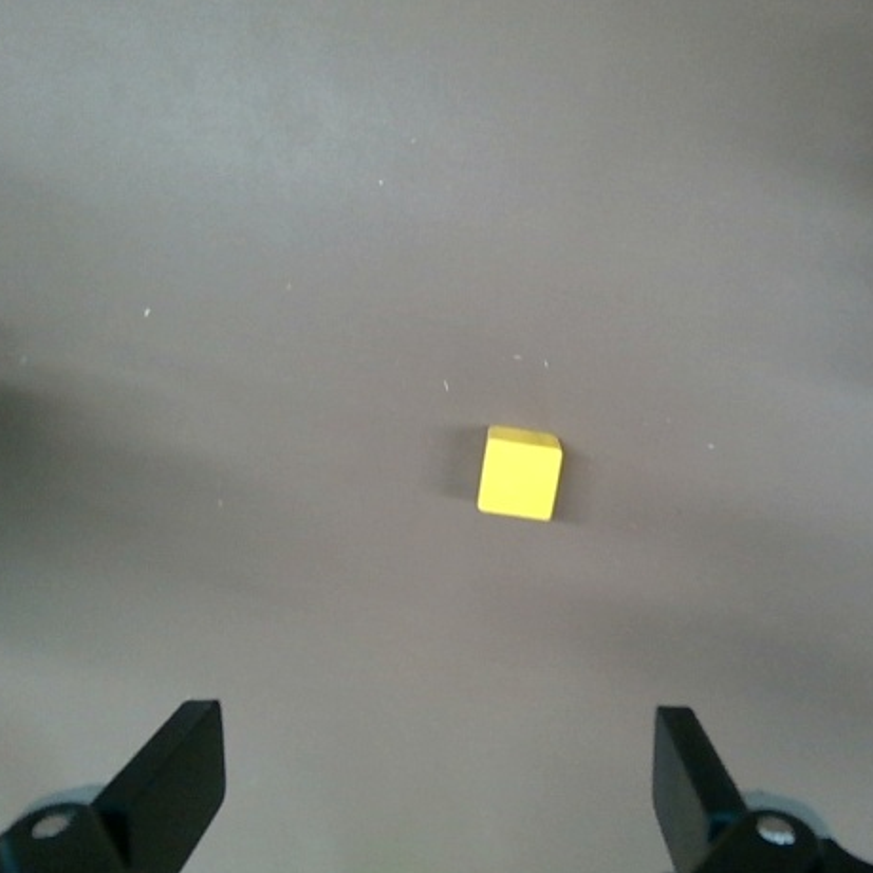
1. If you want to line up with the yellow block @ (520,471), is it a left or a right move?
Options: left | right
right
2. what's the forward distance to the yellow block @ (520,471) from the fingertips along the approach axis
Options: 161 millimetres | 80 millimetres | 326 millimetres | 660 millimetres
326 millimetres
